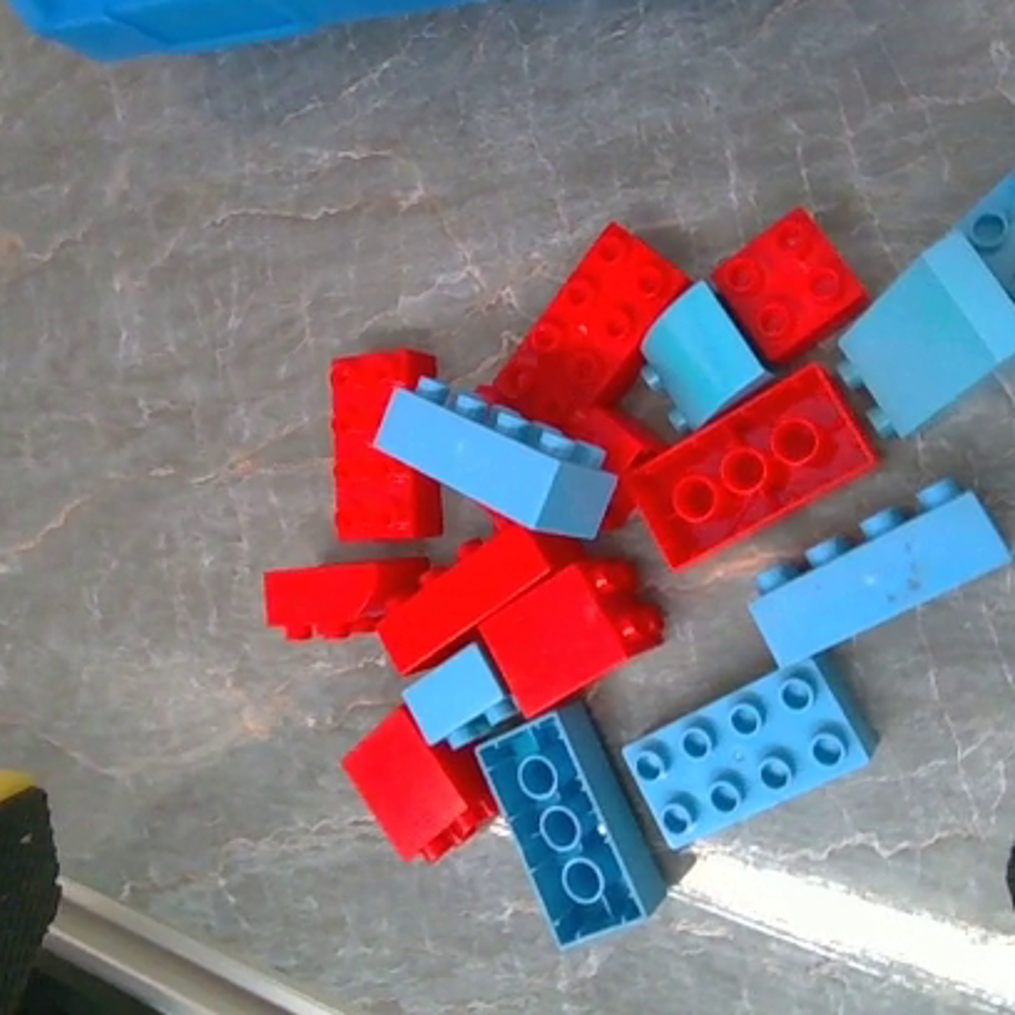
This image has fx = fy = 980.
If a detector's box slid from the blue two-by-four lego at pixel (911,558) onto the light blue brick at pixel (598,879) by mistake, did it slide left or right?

left

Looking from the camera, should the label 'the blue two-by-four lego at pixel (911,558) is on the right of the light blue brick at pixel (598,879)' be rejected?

no

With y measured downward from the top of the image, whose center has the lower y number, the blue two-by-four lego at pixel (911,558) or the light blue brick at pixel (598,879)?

the blue two-by-four lego

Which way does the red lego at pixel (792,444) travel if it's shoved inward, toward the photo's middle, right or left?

left

